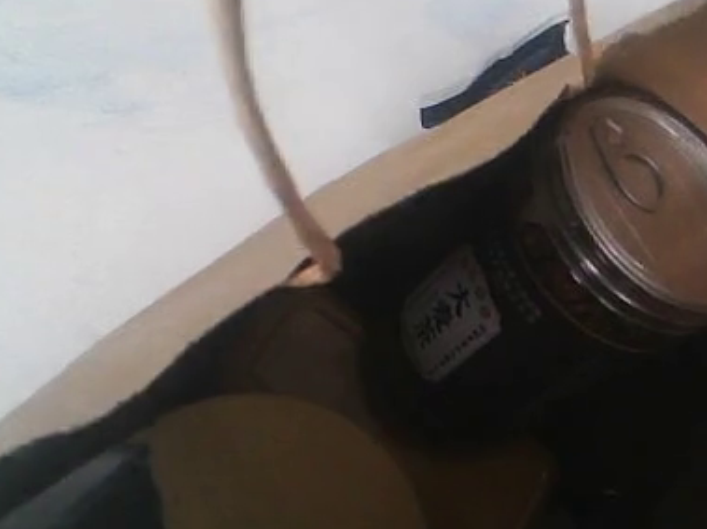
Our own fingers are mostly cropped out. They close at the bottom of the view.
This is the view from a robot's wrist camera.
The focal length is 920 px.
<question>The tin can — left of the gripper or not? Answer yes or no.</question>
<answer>No.</answer>
